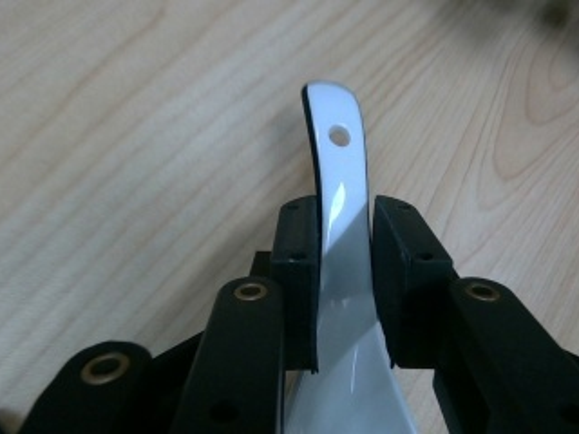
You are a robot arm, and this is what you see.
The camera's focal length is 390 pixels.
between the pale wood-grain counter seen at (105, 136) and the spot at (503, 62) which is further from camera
the spot at (503, 62)
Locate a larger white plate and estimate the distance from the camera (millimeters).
I can't tell, because I don't see any larger white plate.
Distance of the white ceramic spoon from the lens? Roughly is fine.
95 mm
